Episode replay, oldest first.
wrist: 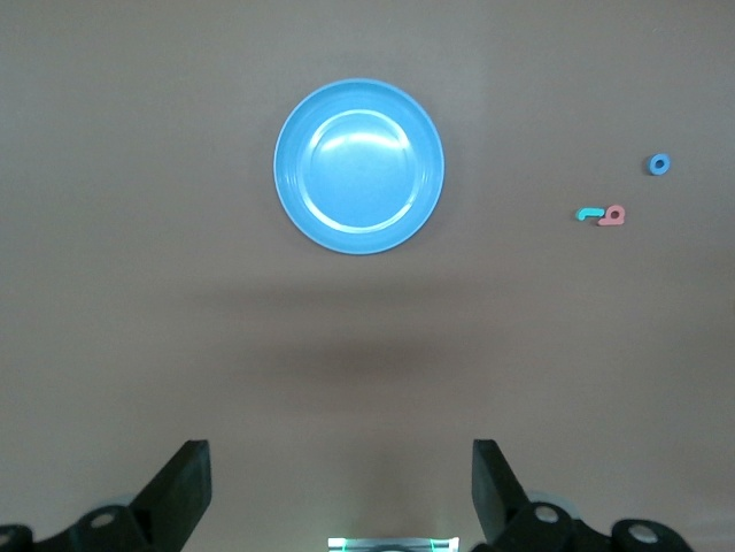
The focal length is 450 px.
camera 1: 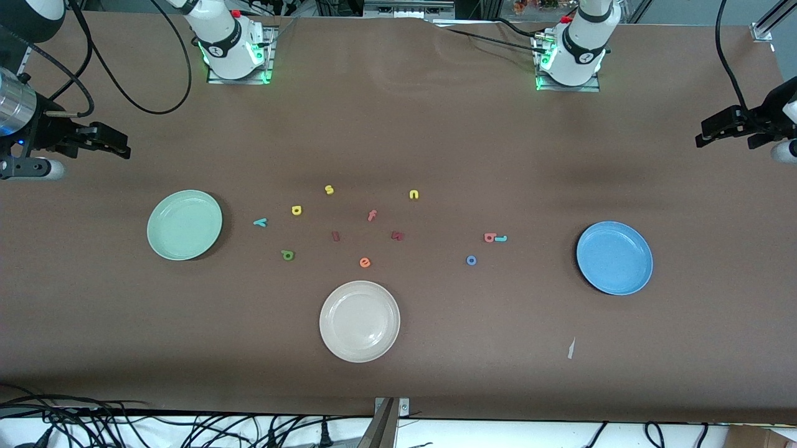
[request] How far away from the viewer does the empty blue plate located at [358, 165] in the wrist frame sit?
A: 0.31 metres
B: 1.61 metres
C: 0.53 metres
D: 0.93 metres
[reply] C
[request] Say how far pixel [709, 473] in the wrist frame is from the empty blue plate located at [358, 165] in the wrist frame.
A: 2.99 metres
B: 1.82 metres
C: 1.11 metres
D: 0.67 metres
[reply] D
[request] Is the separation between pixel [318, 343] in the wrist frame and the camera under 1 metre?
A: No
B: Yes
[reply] B
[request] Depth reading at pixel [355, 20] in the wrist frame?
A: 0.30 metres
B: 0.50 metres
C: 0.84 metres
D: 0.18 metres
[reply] B
